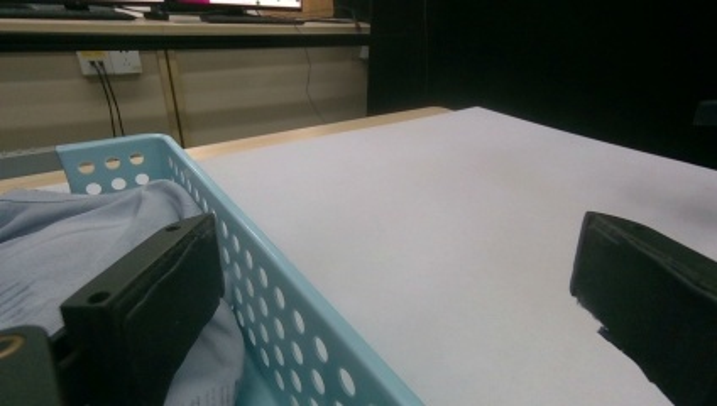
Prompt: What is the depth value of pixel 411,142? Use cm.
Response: 53.1 cm

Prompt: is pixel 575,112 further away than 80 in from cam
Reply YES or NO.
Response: NO

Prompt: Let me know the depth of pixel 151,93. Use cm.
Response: 131.1 cm

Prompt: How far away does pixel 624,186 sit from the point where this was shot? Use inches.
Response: 17.2 in

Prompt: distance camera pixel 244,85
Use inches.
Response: 59.8 in

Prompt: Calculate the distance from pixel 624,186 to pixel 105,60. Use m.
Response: 1.422 m

